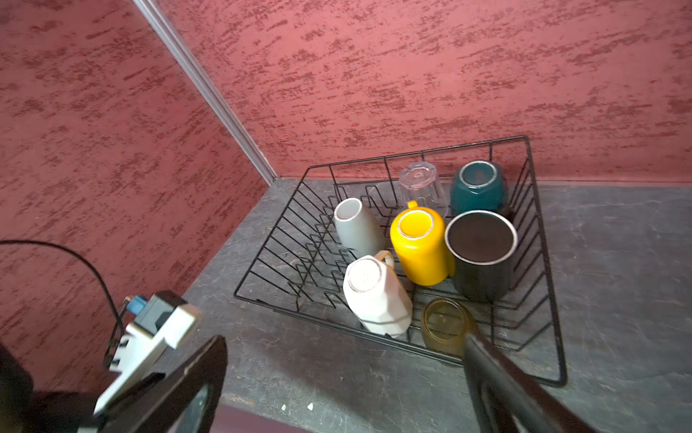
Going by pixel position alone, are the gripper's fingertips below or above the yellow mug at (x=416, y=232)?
The gripper's fingertips appear below the yellow mug at (x=416, y=232) in the image.
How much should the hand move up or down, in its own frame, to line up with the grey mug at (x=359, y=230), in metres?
You'd move 0.130m down.
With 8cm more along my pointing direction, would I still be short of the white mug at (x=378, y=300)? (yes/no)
yes
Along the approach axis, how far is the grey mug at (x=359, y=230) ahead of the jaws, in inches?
The grey mug at (x=359, y=230): 11.7in.
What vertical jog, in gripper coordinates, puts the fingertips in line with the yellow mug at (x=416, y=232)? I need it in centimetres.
Go 9.4cm down.
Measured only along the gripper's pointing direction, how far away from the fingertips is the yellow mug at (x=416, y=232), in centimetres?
Something like 23.2cm.
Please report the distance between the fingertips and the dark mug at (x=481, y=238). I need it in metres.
0.274m from the fingertips.
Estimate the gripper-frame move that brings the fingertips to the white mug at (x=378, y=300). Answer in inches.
You'd move 1.9in right, 5.6in down and 6.4in forward.
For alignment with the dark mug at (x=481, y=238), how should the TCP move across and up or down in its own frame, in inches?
The gripper should go 7.0in right and 3.1in down.
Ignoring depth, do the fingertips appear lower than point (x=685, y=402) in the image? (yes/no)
No.
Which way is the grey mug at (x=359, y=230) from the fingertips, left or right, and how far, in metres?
Maybe 0.034m right.
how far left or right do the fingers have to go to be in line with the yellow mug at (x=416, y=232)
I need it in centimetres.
About 11.0cm right, I think.
